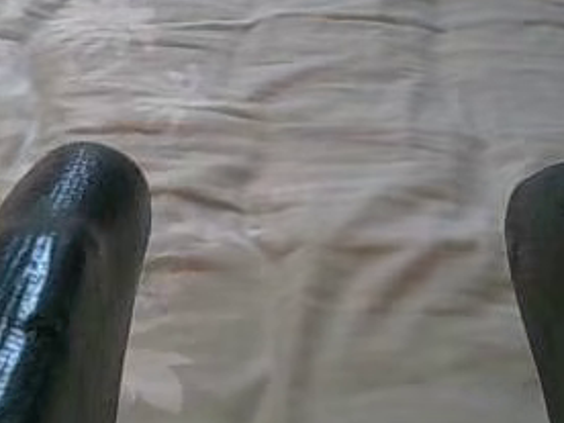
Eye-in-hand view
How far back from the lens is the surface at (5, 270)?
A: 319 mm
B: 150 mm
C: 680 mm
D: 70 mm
D
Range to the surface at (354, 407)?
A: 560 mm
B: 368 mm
B
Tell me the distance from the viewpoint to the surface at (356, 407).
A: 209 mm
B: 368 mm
B
